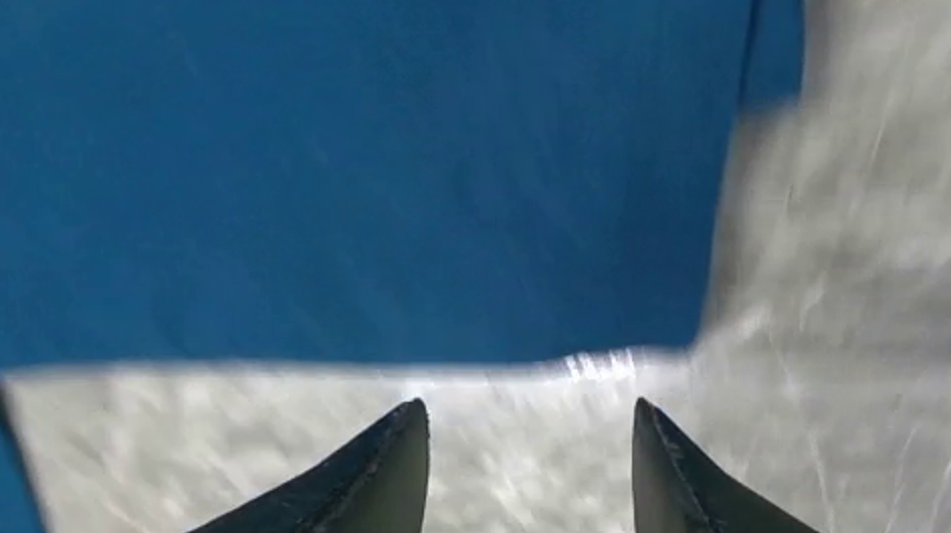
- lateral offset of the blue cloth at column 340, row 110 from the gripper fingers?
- Roughly 5.6 centimeters left.
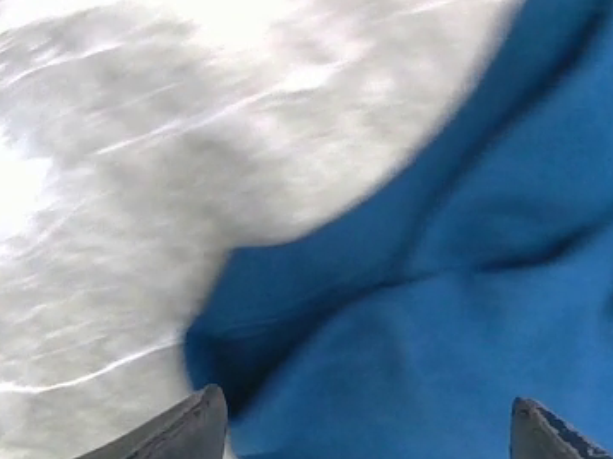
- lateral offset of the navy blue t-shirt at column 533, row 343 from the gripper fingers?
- Roughly 6.1 centimeters right.
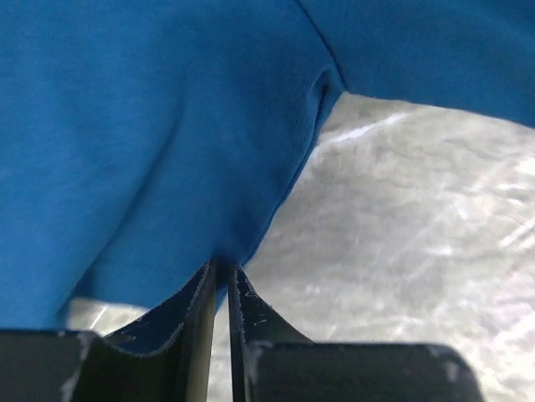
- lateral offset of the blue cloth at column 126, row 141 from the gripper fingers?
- Roughly 3.4 centimeters left.
